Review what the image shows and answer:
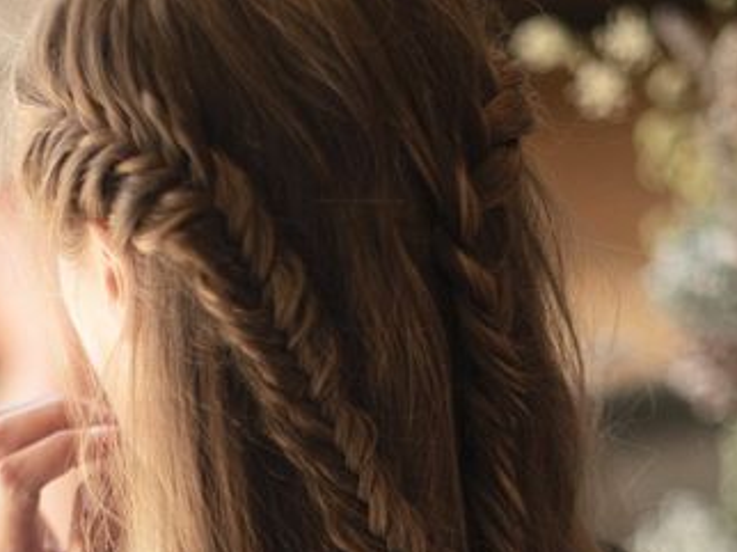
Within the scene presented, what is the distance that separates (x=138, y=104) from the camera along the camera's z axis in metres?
0.65

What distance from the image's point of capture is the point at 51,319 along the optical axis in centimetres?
81

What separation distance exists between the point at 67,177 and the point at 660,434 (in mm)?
1361

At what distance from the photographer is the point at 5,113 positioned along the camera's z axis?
778 millimetres

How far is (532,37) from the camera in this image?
1273 millimetres

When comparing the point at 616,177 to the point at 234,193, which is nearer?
the point at 234,193

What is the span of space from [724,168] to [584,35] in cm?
182

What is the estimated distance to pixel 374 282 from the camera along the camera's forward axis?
68 cm

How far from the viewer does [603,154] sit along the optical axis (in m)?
2.62

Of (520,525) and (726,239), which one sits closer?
(520,525)

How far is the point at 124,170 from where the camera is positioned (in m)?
0.64

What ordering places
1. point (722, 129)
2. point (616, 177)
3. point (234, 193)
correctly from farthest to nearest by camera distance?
point (616, 177), point (722, 129), point (234, 193)

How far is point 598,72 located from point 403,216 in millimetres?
558

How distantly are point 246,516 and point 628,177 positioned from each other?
6.38 feet

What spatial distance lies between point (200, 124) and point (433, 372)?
0.42 ft

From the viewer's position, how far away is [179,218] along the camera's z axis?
64 cm

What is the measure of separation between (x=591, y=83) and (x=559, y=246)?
1.53ft

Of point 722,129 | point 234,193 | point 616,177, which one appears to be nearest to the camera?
point 234,193

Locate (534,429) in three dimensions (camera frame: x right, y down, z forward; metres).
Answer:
(0.06, 0.06, 0.75)

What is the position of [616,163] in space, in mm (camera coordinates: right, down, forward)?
(327, -148, 2608)

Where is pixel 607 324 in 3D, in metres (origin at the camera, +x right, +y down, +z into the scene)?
(0.24, 0.05, 1.97)

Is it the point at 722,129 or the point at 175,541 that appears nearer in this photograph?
the point at 175,541

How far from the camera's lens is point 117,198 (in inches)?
25.6
